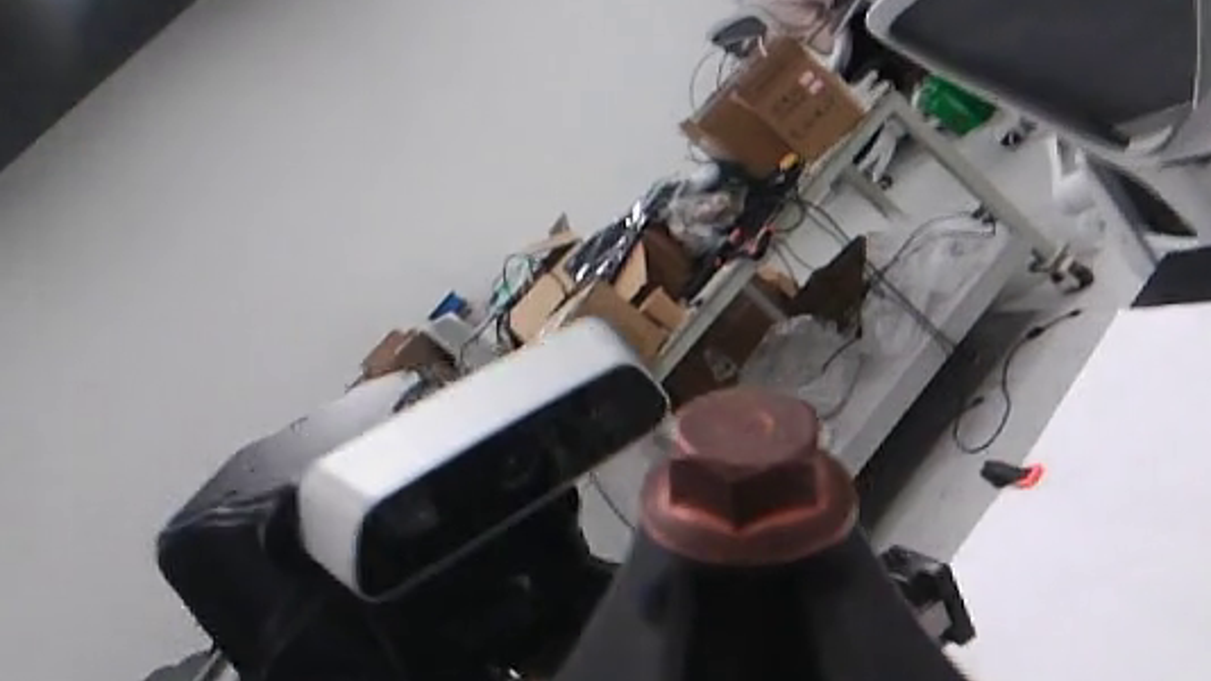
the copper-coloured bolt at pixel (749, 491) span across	1.8 centimetres.
